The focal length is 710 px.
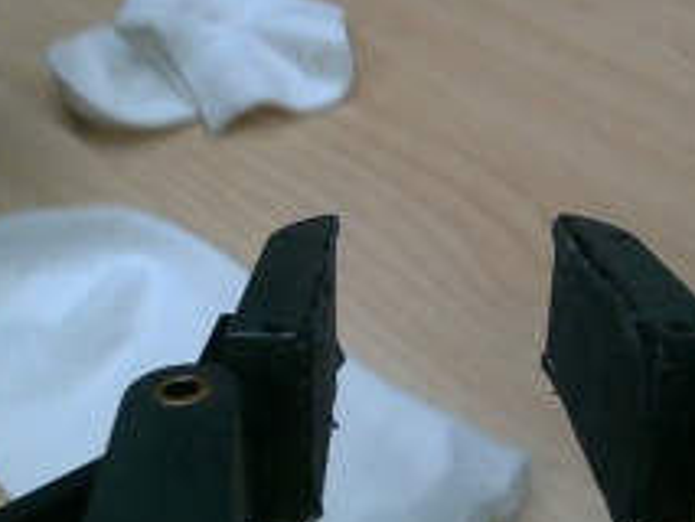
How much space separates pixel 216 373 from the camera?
72mm

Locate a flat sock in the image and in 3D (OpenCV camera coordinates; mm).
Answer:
[73,327], at (-77, 19, 206)

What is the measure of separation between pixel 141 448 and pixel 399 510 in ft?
0.371

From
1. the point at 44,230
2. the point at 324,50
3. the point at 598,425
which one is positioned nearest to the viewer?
the point at 598,425

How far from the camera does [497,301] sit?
0.644 feet

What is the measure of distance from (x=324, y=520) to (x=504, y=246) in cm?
9.3

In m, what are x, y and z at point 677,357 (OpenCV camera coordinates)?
(0.033, 0.010, 0.069)

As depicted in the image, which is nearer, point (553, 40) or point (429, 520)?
point (429, 520)

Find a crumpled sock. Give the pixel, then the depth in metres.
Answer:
(210, 60), 0.260 metres

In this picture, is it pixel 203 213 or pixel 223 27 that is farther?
pixel 223 27

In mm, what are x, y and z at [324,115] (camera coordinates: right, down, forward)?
(-8, -53, 256)

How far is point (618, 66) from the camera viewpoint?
0.254 metres

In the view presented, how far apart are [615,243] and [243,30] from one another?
0.693ft

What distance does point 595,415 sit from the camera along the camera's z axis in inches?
3.31

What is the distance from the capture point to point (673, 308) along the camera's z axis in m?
0.074

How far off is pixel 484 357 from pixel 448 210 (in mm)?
53

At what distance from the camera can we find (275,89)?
254 mm

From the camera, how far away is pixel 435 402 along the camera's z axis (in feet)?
0.589

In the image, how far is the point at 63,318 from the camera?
209 mm
